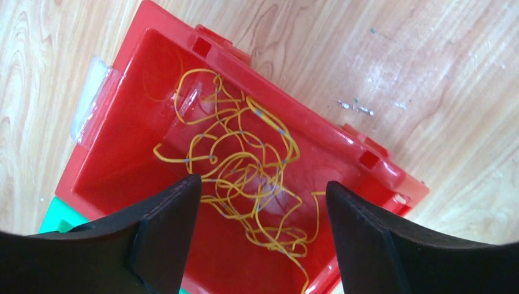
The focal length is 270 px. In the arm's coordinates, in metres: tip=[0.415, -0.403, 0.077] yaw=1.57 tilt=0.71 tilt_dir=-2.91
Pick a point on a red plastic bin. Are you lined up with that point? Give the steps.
Red plastic bin: pixel (115, 174)
Where the gripper would land if lowered straight down: (276, 162)
Error right in the picture: about -0.098 m
Error up in the picture: about -0.003 m
Picture right, in the arm's axes = (cos(yaw), sin(yaw)) = (cos(1.57), sin(1.57)) = (0.001, 1.000)
Picture up, in the arm's axes = (-sin(yaw), cos(yaw)) = (-1.000, 0.001)
Move = error right * picture right + error up * picture up = -0.098 * (0.001, 1.000) + (-0.003) * (-1.000, 0.001) = (0.003, -0.098) m
Target = tip + move = (0.415, -0.403) + (0.003, -0.098) = (0.418, -0.501) m
Distance to move = sqrt(0.003^2 + (-0.098)^2) = 0.098 m
Lined up (within 0.02 m)? 0.098 >= 0.02, so no
